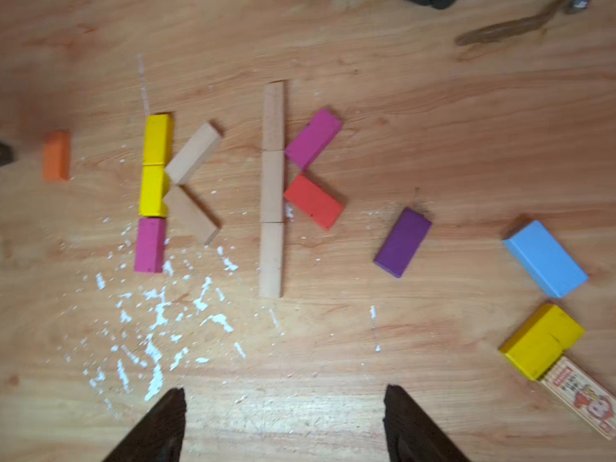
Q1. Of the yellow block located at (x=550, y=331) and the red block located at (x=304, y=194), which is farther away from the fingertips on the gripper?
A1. yellow block

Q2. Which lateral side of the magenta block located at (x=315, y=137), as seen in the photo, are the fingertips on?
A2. left

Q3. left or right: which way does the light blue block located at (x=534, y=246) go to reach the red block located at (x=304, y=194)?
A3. left

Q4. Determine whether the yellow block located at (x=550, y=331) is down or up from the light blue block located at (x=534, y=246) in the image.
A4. down

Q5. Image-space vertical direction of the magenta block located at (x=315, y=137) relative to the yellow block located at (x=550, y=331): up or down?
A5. up

